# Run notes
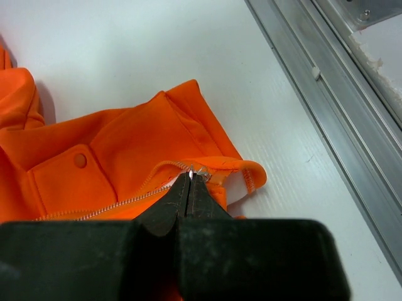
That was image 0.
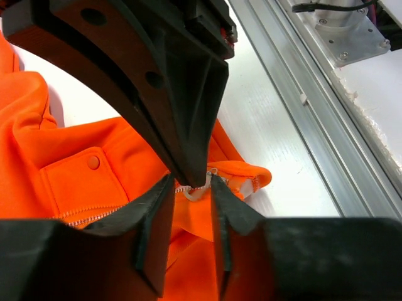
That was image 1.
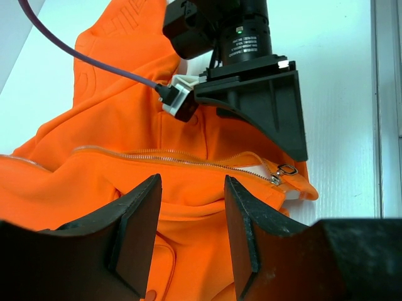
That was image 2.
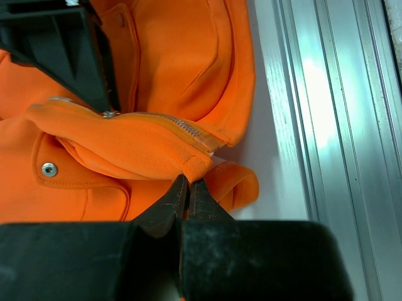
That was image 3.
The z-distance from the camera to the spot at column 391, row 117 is 18.6 cm.
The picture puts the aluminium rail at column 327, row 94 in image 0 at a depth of 27.3 cm.
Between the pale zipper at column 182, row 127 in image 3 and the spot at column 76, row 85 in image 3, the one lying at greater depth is the spot at column 76, row 85 in image 3.
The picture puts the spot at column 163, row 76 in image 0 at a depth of 29.6 cm.
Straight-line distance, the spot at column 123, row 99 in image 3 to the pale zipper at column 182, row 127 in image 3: 13.4 cm.
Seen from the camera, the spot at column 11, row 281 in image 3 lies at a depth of 3.0 cm.
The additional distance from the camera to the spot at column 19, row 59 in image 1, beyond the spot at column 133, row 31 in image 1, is 28.1 cm.
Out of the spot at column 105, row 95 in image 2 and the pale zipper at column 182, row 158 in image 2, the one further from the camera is the spot at column 105, row 95 in image 2.
